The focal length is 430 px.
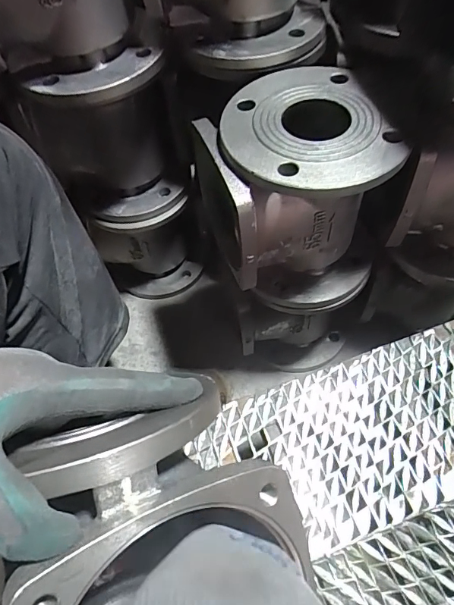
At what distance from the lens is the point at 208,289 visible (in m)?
0.784

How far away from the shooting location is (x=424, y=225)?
0.488 m

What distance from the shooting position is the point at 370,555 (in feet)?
1.273

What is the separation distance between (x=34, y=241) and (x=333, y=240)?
29.5 centimetres

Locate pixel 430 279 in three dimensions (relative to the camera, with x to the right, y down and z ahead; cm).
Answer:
(25.4, -2.9, 53.6)

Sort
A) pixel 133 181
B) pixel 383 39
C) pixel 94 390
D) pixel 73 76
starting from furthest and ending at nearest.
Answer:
1. pixel 133 181
2. pixel 383 39
3. pixel 73 76
4. pixel 94 390

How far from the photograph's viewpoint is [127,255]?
713 mm

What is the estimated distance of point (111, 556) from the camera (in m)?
0.184

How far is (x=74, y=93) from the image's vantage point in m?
0.418

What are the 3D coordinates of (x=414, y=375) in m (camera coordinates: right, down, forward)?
(0.205, 0.080, 0.471)

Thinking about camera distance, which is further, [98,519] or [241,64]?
[241,64]

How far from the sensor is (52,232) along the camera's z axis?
36.9 cm

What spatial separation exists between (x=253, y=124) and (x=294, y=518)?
1.067 feet

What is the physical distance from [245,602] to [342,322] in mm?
556

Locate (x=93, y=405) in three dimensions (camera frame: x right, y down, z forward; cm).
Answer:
(-6.8, 5.3, 21.8)

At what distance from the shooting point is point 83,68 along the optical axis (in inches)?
17.01

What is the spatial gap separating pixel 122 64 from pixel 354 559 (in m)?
0.521

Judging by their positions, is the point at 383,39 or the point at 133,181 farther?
the point at 133,181

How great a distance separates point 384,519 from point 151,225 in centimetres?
46.2

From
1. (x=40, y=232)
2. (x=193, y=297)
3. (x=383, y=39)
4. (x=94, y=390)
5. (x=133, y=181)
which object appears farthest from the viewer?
(x=193, y=297)

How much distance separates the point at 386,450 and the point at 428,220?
25.3cm

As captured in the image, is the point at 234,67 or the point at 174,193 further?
the point at 174,193

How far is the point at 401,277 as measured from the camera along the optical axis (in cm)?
56.9
